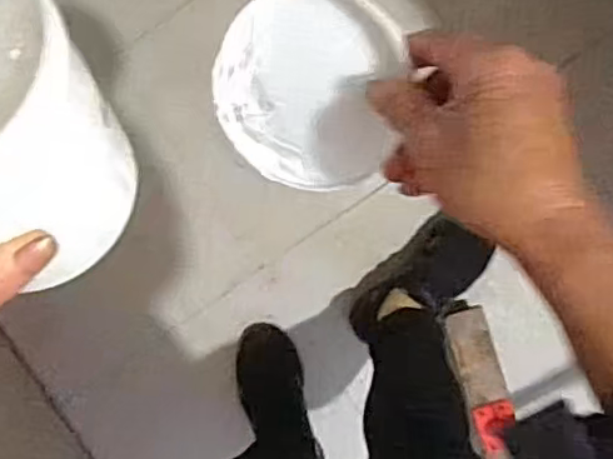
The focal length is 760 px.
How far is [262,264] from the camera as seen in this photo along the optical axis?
113.2 cm

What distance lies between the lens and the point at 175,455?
113.5 centimetres

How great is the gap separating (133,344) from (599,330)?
94.2 cm

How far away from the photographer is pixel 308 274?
3.689ft

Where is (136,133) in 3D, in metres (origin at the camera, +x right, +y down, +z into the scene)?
(-0.254, -0.144, 1.115)

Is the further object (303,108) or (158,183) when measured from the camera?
(158,183)

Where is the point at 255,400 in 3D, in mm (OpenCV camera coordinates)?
(-75, 250, 1107)

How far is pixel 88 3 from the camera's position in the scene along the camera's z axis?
1.170 meters

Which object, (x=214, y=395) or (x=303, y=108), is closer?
(x=303, y=108)

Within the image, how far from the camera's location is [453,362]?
1064mm

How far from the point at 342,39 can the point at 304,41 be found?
22 millimetres

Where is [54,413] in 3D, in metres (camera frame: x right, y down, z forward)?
(-0.388, 0.283, 1.148)

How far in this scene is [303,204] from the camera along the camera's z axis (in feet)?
3.650

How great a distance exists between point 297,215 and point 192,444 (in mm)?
378

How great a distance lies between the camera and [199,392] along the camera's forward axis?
1.137 meters

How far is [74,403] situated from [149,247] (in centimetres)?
26.7

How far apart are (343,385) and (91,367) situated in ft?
1.266

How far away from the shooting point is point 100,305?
1.152 meters

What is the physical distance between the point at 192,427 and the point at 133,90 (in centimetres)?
51.2

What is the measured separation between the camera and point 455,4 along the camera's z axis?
44.01 inches
